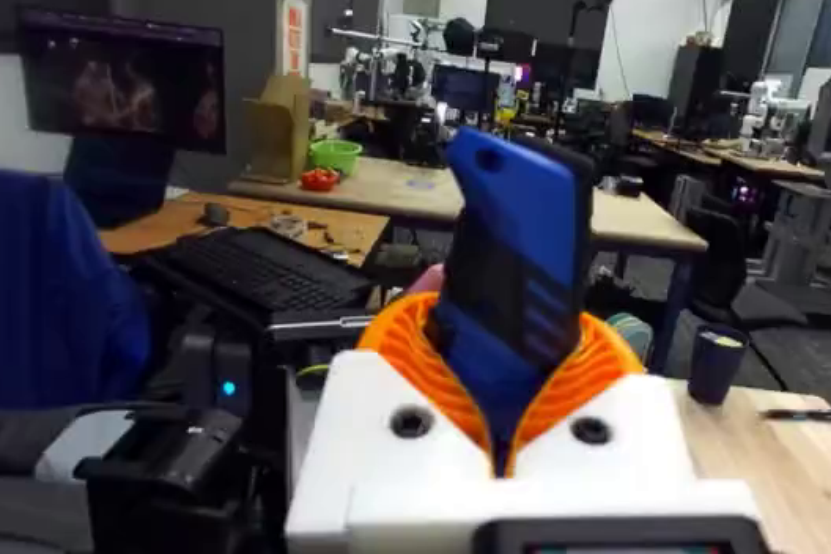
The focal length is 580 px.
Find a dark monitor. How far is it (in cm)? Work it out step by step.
Pixel: (123, 74)
Opposite edges: (24, 69), (223, 91)
Size in pixels = sqrt((223 - 24)**2 + (91 - 69)**2) = 200 px
Physical size ~ 60.4 cm
Depth = focal length * physical size / size in pixels = 580 * 60.4 / 200 = 175.2 cm
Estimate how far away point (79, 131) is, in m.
1.772
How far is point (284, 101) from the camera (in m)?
2.249
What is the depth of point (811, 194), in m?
3.549
